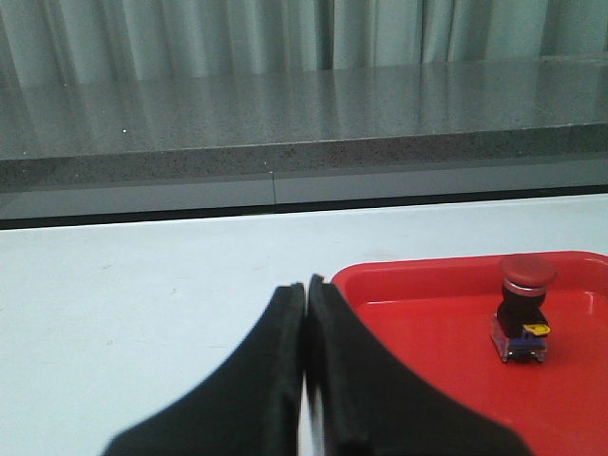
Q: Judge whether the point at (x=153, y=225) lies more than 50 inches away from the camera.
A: Nope.
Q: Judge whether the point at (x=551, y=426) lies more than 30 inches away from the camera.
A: Nope.
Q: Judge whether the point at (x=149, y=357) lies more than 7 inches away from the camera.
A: Yep.
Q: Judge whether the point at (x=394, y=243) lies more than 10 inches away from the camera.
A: Yep.
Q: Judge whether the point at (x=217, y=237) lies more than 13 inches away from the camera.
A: Yep.
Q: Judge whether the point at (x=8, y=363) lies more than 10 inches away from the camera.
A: Yep.
